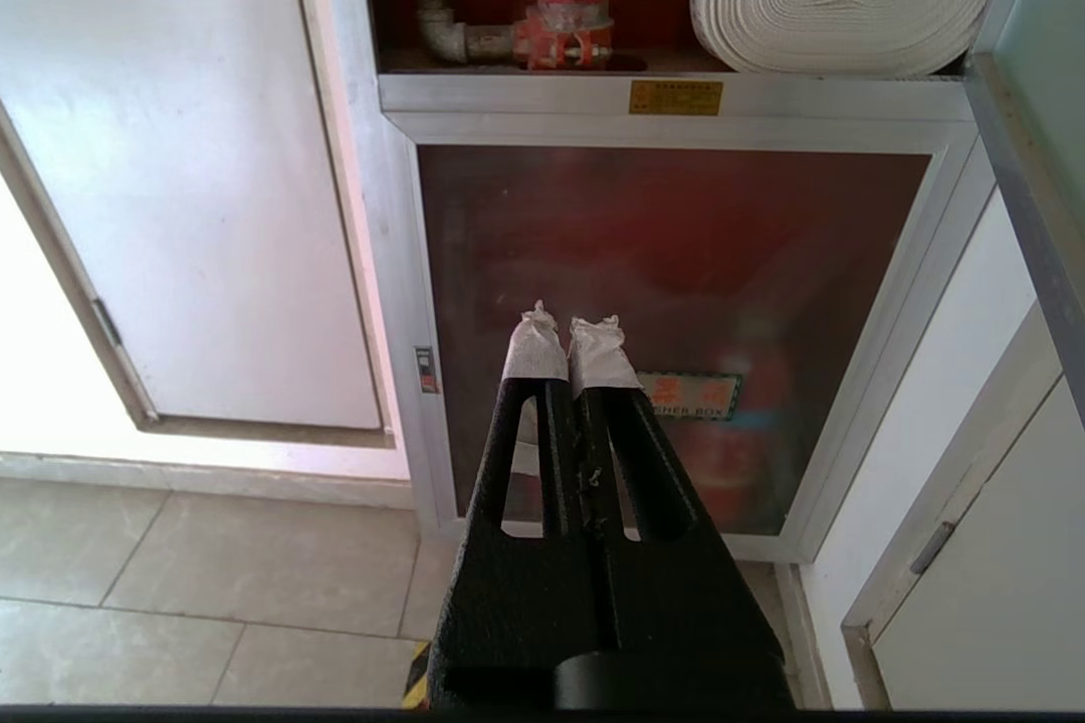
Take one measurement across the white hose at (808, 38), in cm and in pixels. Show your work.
Actual size: about 25.7 cm
Edges: (698, 38), (971, 38)
Apparent size = 971 - 698 = 273 px
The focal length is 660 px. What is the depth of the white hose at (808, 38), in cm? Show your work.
Distance = focal length * actual size / apparent size = 660 * 25.7 / 273 = 62.1 cm
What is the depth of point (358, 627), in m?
1.245
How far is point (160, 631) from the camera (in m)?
1.228
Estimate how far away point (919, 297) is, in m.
0.772
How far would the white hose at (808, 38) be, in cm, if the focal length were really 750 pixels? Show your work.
Distance = focal length * actual size / apparent size = 750 * 25.7 / 273 = 70.6 cm
